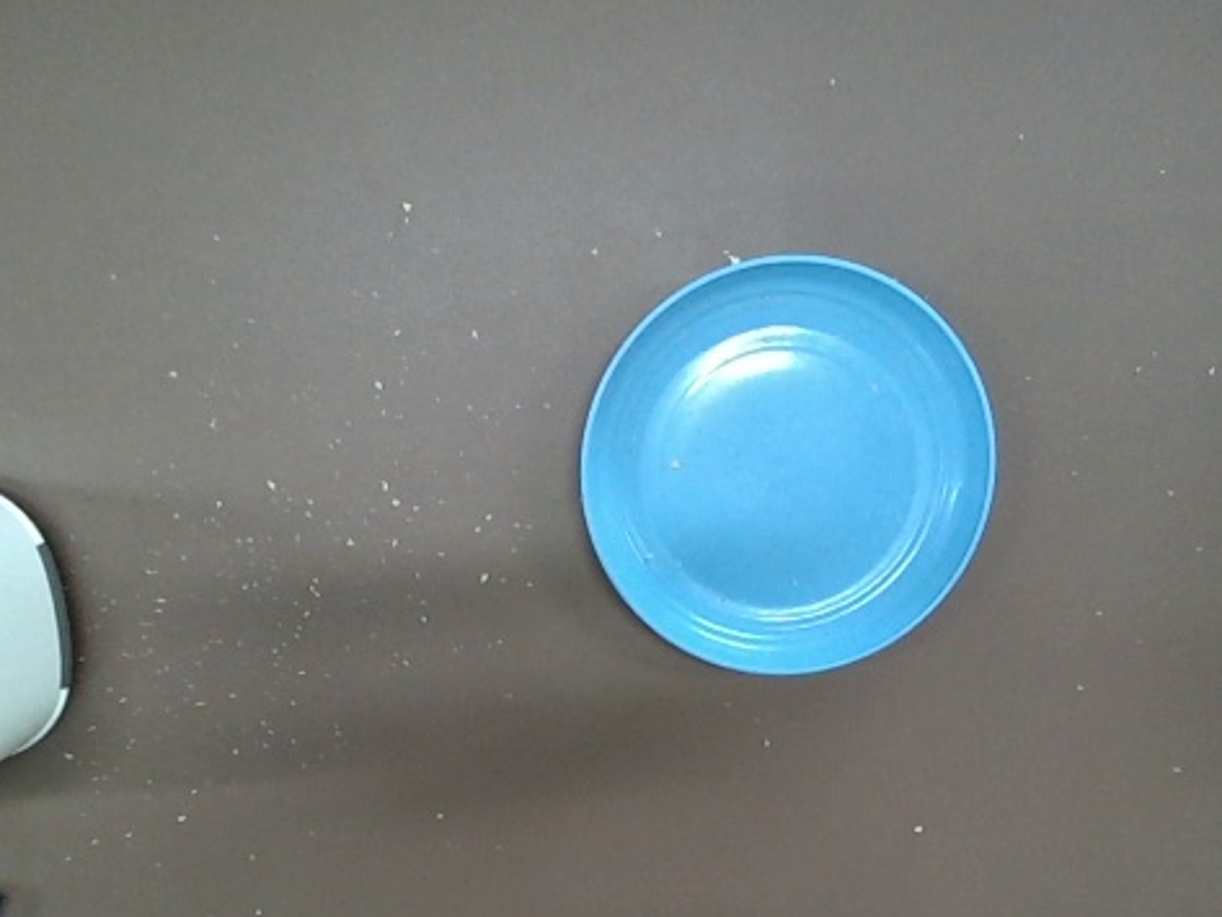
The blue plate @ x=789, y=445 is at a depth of 48.9 centimeters.
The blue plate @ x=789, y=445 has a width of 19.8 centimeters.
